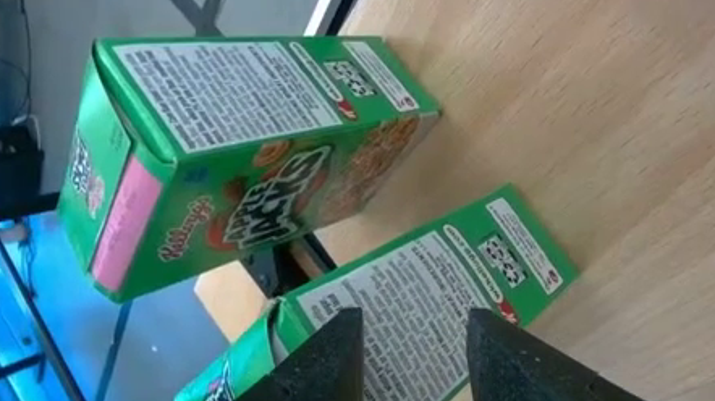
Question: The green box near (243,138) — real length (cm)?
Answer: 12.5 cm

